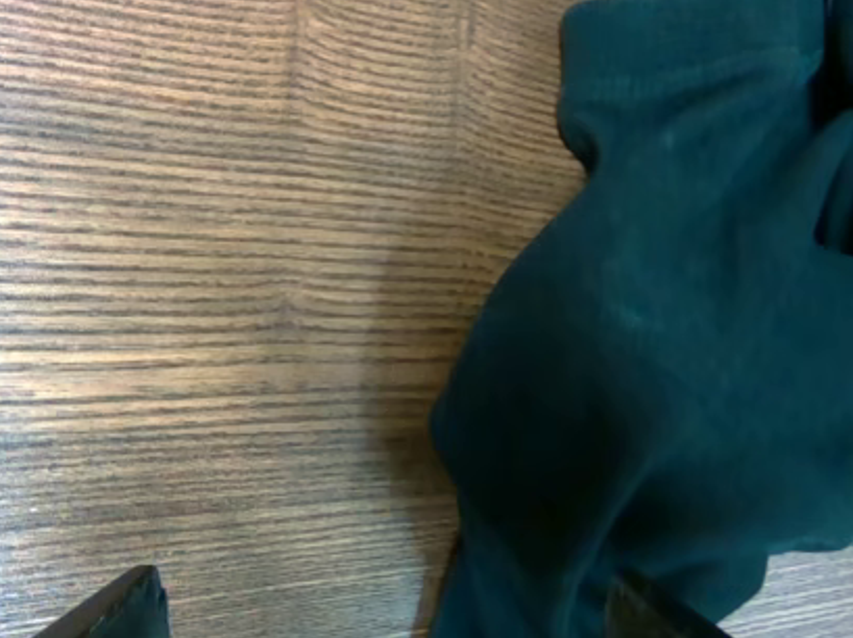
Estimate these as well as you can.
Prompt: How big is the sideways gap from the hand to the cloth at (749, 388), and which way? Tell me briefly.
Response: 9.0cm to the right, approximately.

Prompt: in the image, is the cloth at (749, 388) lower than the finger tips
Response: No.

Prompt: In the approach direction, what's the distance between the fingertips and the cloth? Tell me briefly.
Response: It's 7.6cm.

